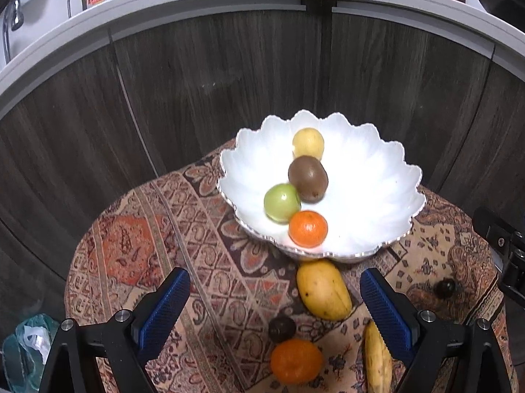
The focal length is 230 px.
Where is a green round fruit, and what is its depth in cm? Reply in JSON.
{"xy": [282, 199], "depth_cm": 27.0}
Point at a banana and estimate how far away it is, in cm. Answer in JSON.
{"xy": [378, 357], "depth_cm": 16.3}
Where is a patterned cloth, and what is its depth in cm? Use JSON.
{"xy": [211, 375], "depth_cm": 17.6}
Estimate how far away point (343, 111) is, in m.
0.498
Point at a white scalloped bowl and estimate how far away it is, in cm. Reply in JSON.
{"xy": [371, 201], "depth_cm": 31.7}
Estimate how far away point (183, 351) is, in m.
0.191
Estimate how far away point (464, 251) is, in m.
0.252
